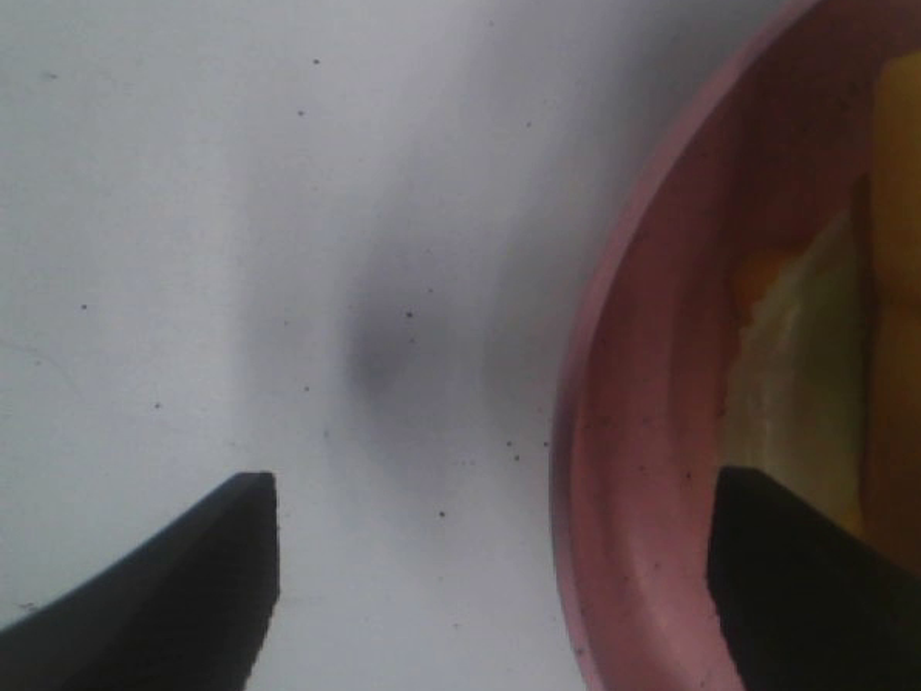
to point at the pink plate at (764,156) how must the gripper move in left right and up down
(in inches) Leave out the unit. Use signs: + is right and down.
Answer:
2.0, -2.0
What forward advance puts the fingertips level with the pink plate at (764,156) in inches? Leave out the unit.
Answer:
1.8
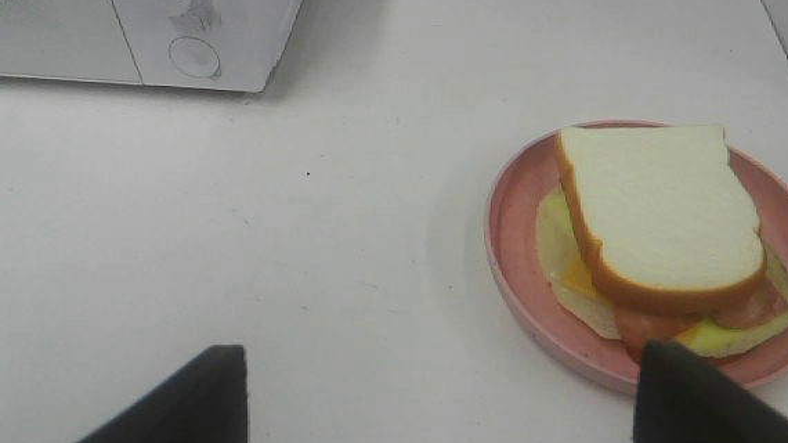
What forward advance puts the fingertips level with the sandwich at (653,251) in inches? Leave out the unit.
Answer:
9.6
